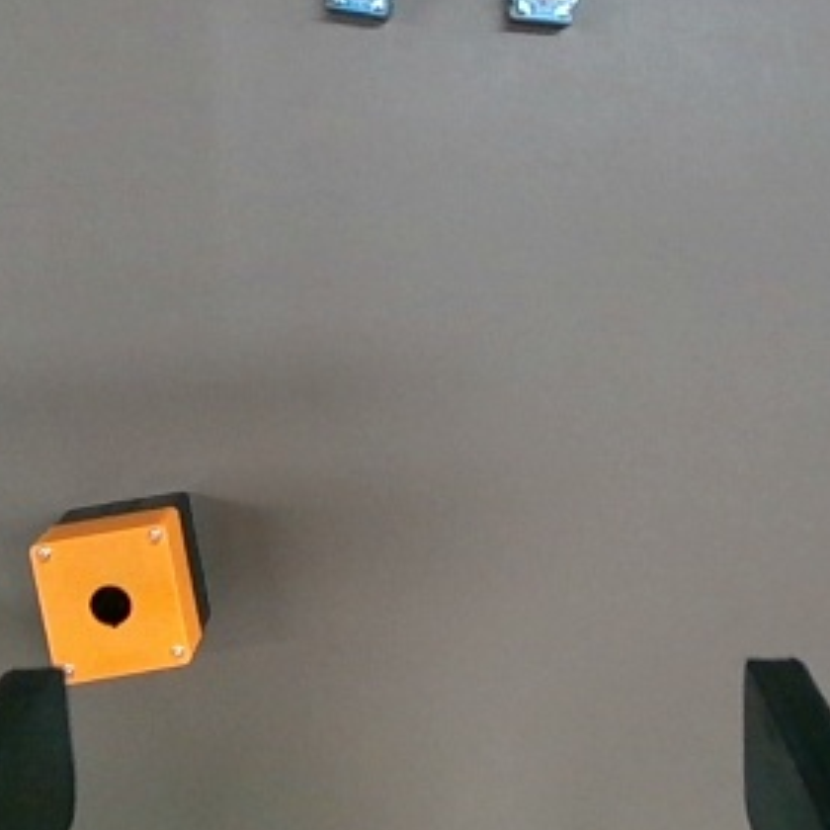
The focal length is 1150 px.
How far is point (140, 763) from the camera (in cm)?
67.8
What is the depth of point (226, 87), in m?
0.644
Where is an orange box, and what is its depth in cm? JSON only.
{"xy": [117, 564], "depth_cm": 60.1}
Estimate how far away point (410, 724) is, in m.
0.685
